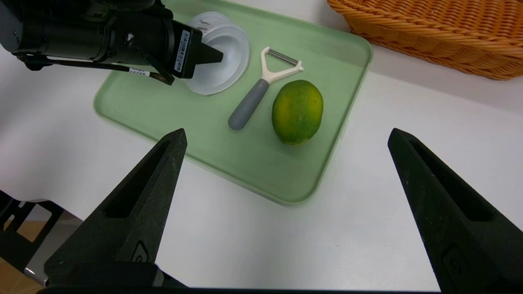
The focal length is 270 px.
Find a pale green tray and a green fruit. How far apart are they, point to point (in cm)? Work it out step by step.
Pale green tray: at (278, 170), depth ≈ 35.5 cm
Green fruit: at (298, 102), depth ≈ 31.2 cm
Gap across the image ≈ 8.5 cm
Depth gap = 35.5 - 31.2 = 4.3 cm
Total distance = √(gap across the image² + depth gap²) = √(8.5² + 4.3²) = 9.5 cm
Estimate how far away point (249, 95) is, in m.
0.377
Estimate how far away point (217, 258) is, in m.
0.333
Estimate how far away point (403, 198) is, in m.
0.323
